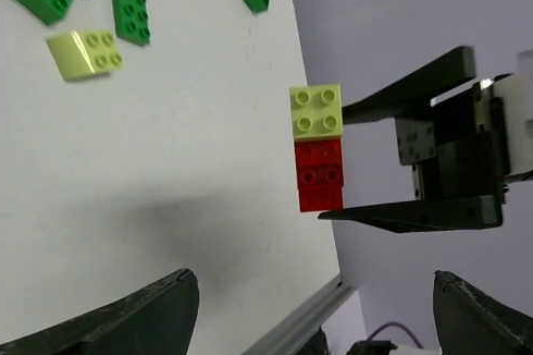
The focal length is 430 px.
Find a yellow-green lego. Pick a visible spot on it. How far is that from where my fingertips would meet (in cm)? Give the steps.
Where the fingertips would meet: at (313, 279), depth ≈ 14.9 cm
Yellow-green lego: at (317, 105), depth ≈ 26.1 cm
Ahead = object depth - fingertip depth = 26.1 - 14.9 = 11.2 cm
Right of the fingertips ≈ -0.2 cm
Down from the fingertips ≈ -9.4 cm
Total distance = √(ahead² + right² + down²) = √(11.2² + (-0.2)² + (-9.4)²) = 14.6 cm
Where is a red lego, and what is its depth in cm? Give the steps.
Location: (313, 199)
Edge pixels: (299, 200), (342, 197)
Size in the image = √((342 - 299)² + (200 - 197)²) = 43 px
Physical size ≈ 3.0 cm
Distance from the camera = focal length × physical size / size in the image = 430 × 3.0 / 43 = 30.0 cm
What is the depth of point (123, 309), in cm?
10.3
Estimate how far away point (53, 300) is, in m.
0.313
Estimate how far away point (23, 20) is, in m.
0.310
